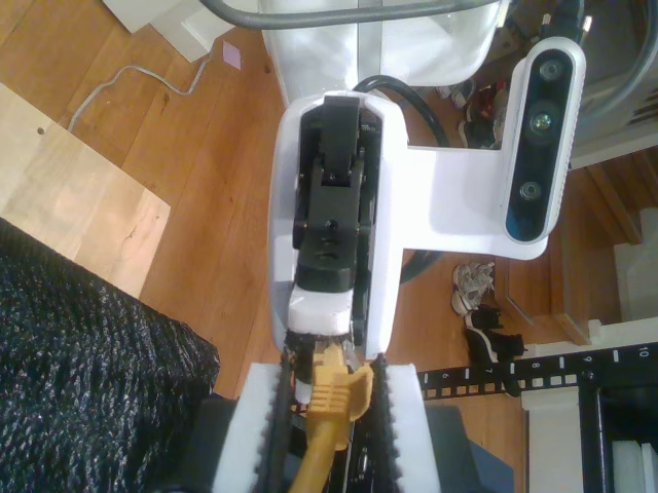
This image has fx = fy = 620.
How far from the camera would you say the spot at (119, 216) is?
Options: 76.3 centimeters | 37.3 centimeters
76.3 centimeters

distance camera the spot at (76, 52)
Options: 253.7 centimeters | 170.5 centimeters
170.5 centimeters

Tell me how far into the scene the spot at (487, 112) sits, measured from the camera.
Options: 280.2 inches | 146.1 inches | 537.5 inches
146.1 inches

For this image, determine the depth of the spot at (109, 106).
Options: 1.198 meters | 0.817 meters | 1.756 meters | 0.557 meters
1.756 meters

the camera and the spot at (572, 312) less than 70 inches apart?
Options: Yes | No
No

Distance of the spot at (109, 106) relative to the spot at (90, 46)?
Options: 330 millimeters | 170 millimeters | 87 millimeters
170 millimeters

